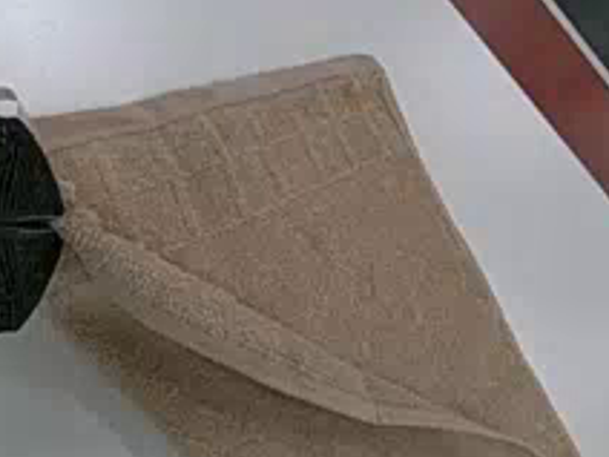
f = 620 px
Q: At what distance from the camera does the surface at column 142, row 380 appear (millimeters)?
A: The camera is 245 millimeters from the surface at column 142, row 380.
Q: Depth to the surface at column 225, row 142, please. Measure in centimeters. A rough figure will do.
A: About 31 centimeters.
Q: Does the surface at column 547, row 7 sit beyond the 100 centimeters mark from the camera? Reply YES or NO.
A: YES
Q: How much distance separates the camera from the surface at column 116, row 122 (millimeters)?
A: Looks like 273 millimeters.
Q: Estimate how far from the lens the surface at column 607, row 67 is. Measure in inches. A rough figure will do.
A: That's 116 inches.
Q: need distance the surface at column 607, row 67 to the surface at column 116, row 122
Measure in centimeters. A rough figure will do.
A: Best guess: 313 centimeters.
